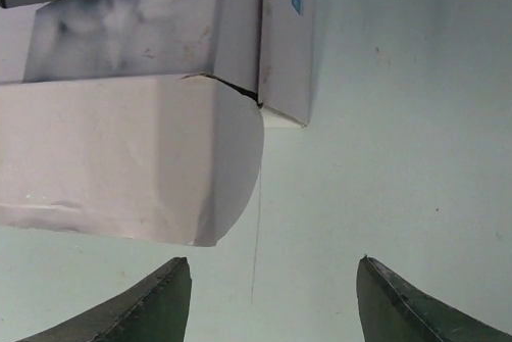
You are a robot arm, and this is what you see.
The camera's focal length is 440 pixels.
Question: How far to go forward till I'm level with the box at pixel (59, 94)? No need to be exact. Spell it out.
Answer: Six centimetres

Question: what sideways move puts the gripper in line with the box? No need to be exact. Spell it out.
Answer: Left eight centimetres

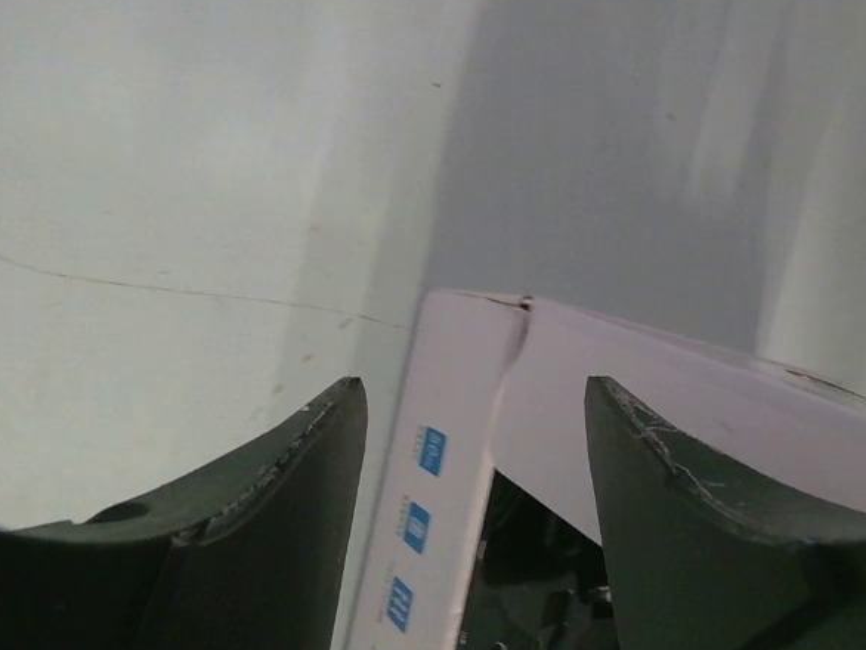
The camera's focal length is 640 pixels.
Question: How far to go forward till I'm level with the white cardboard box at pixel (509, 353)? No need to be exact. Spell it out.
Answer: Five centimetres

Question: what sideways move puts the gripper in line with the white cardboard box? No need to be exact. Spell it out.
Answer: Right one centimetre

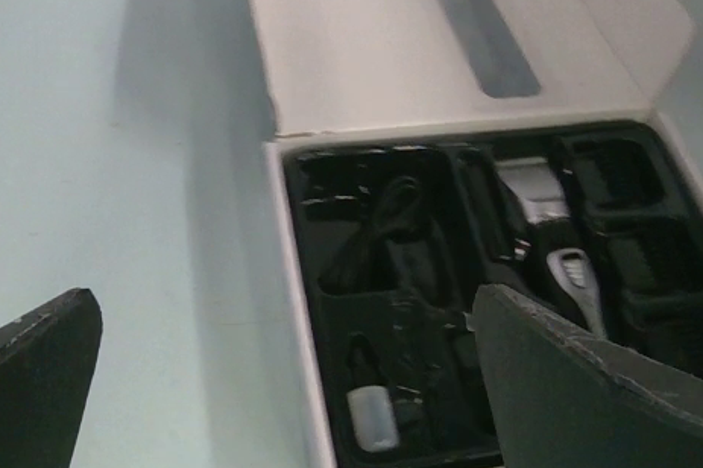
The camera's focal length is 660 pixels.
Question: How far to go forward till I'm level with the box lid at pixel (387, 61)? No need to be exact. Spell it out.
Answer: Twenty-nine centimetres

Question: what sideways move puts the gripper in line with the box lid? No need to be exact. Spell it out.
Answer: Right seven centimetres

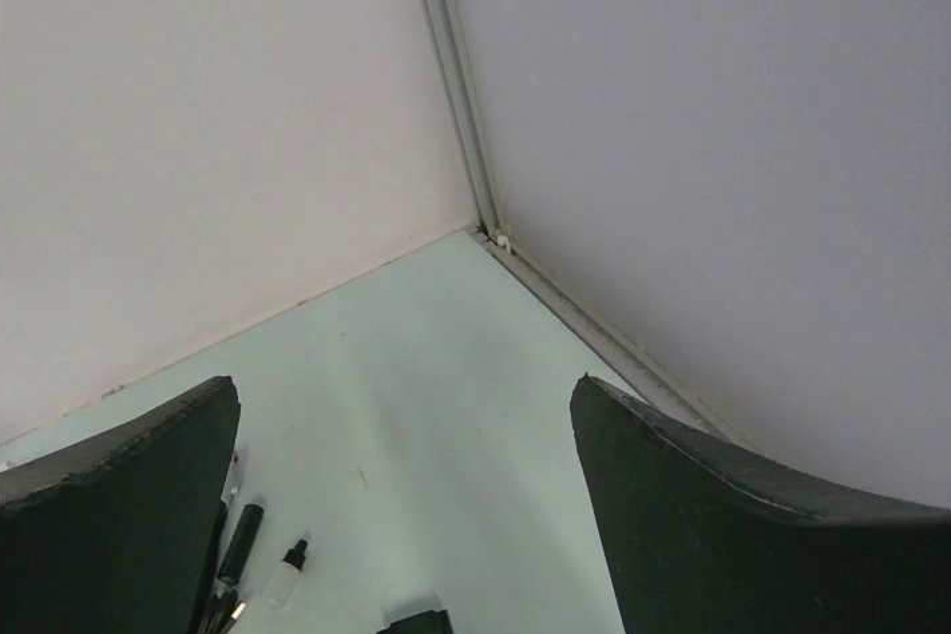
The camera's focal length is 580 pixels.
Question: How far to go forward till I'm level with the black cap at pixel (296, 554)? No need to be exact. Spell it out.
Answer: Seven centimetres

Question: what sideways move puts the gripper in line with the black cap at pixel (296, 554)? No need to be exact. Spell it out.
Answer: Left nine centimetres

